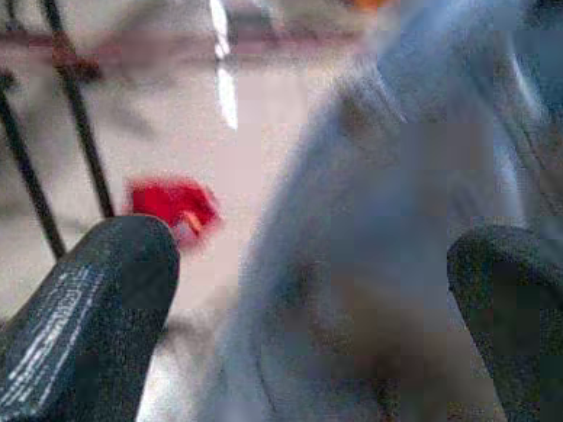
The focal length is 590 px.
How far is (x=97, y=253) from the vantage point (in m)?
0.08

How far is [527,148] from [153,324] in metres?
0.21

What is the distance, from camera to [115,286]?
75 mm

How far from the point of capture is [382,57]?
24.1 centimetres

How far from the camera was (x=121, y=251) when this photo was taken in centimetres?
8.1

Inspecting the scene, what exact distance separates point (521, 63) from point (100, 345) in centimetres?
22.9

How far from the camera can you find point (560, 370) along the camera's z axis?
7.3cm

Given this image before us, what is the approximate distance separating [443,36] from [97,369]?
206mm

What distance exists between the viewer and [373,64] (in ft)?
0.79

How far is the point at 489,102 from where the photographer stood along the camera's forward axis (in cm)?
24.9

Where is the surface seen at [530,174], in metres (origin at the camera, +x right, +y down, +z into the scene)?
(0.111, -0.016, 0.264)

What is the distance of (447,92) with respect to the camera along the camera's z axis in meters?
0.24

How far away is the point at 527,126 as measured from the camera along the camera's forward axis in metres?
0.26

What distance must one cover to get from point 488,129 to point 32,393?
23.1 cm

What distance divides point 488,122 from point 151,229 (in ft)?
0.64

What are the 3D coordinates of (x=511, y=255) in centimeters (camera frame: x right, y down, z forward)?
(3.3, 0.7, 8.7)

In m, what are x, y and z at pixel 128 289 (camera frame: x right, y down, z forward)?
(-0.021, 0.011, 0.079)
